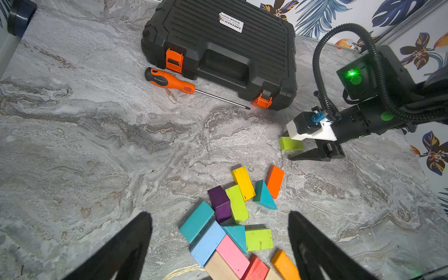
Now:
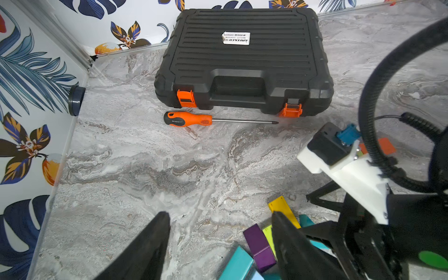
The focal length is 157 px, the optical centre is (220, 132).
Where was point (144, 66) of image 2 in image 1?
[124, 11]
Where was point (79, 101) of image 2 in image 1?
[26, 19]
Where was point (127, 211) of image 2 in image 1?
[87, 157]
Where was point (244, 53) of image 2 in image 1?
[236, 39]
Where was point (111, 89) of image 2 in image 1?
[77, 21]
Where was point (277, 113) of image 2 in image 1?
[251, 101]
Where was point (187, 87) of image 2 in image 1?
[178, 49]
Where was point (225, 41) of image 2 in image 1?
[221, 21]
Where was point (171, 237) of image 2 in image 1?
[138, 188]
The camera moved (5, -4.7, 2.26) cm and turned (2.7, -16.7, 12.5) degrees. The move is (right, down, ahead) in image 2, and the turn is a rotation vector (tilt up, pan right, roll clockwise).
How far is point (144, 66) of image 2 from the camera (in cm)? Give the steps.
Same point in image 1: (124, 11)
Lens distortion: small, but non-square pixels can throw off triangulation
Depth ≈ 47.2 cm
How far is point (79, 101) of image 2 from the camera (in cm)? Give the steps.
Same point in image 1: (26, 19)
Lens distortion: small, but non-square pixels can throw off triangulation
Depth ≈ 42.4 cm
